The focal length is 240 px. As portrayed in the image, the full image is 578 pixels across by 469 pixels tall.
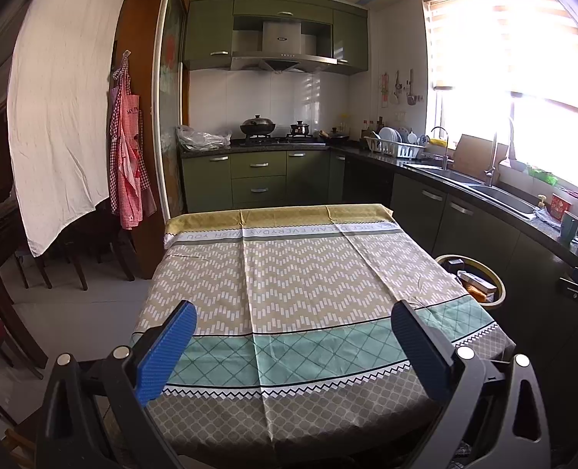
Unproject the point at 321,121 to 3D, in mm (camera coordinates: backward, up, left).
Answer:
(-2324, 1216, -347)

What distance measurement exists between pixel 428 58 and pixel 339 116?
1.24 m

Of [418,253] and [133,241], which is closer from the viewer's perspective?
[418,253]

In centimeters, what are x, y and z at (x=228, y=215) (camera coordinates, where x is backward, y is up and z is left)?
(-63.3, 5.3, 16.5)

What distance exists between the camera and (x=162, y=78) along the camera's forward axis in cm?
110.4

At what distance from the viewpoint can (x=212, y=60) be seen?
1569mm

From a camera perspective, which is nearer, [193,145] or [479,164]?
[479,164]

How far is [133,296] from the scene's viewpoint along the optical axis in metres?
1.31

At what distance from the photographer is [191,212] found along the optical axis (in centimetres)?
192.1

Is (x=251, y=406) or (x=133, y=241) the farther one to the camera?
(x=133, y=241)

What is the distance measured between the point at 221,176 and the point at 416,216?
1.48m

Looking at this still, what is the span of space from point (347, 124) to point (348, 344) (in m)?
2.49

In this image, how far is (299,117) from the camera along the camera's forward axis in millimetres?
2258

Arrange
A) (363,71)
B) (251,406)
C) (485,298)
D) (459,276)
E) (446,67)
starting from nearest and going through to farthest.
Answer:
1. (251,406)
2. (485,298)
3. (459,276)
4. (446,67)
5. (363,71)

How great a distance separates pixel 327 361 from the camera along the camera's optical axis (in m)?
0.26

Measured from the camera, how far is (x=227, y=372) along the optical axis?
245 millimetres

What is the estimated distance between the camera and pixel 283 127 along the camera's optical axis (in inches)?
88.88

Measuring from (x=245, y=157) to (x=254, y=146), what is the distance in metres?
0.12

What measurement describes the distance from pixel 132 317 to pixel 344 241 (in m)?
1.33

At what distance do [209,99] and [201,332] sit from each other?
2.32 m

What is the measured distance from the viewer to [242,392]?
0.22 metres

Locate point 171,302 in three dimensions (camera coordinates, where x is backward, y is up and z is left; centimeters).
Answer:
(-34.9, -11.2, 19.7)

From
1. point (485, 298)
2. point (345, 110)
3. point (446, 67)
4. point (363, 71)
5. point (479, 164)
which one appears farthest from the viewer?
point (345, 110)
